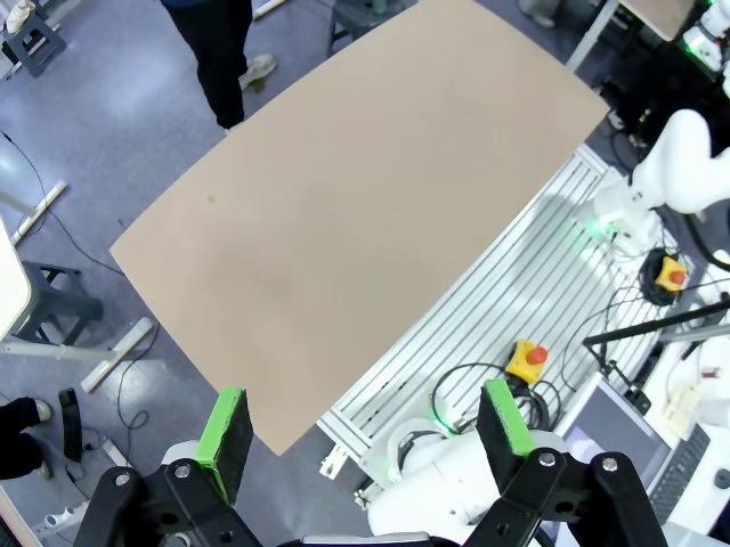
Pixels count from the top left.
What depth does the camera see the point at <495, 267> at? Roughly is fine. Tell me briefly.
Depth: 0.97 m.
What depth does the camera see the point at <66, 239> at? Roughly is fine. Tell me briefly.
Depth: 1.78 m.
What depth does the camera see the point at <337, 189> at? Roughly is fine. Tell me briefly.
Depth: 0.86 m.
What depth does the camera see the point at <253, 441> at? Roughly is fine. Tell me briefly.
Depth: 1.62 m.
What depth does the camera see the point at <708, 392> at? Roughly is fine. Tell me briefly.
Depth: 0.80 m.
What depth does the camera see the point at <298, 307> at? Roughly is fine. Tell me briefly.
Depth: 0.81 m.
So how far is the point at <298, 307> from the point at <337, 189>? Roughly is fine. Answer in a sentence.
That's roughly 0.26 m.
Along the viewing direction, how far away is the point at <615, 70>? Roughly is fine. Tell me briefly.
Approximately 1.96 m.
